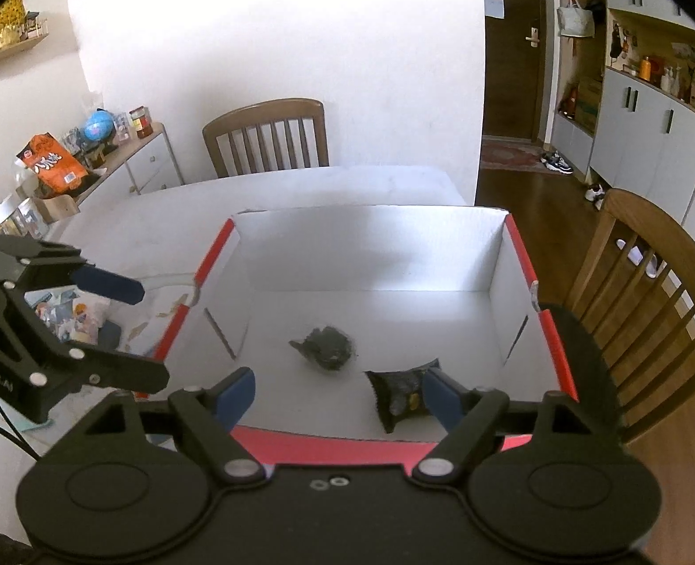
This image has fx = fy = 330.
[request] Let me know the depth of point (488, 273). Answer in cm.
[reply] about 33.6 cm
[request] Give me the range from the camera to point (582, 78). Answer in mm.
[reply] about 1649 mm
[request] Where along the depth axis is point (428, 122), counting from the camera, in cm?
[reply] about 114.1 cm
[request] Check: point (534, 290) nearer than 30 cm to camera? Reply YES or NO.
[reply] YES
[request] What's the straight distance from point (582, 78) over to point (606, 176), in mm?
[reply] about 805 mm
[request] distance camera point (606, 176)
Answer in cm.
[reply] about 169.0 cm
